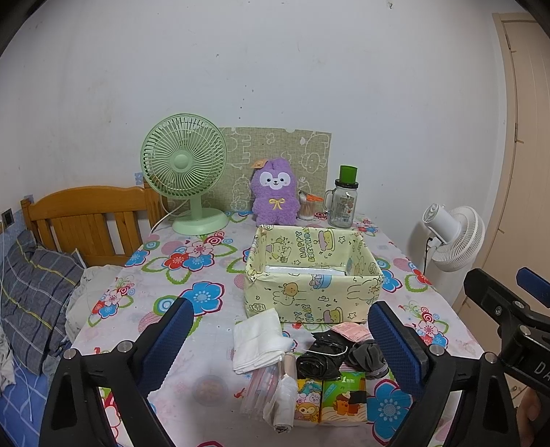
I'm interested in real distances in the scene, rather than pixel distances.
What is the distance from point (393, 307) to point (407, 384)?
0.347m

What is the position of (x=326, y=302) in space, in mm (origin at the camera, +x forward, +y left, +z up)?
(297, -73, -111)

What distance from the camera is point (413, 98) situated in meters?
0.642

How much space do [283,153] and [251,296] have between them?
534mm

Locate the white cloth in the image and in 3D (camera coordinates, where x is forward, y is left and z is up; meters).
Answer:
(259,341), at (0.245, 0.019, -0.144)

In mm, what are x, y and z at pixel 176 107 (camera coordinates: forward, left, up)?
(612, 323, 383)

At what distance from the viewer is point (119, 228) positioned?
721 millimetres

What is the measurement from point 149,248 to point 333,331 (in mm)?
480

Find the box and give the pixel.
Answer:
(310,274)

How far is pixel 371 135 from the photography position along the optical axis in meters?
0.701

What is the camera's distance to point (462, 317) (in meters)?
0.950

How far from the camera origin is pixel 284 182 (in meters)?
0.656

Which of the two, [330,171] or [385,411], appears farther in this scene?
[330,171]

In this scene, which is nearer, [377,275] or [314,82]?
[377,275]

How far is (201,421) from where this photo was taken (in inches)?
6.64

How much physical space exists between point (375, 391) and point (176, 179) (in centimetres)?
55.8

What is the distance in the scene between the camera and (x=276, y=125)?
672mm

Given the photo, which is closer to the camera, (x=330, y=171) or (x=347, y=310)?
(x=347, y=310)

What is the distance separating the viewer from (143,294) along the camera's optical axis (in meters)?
0.359
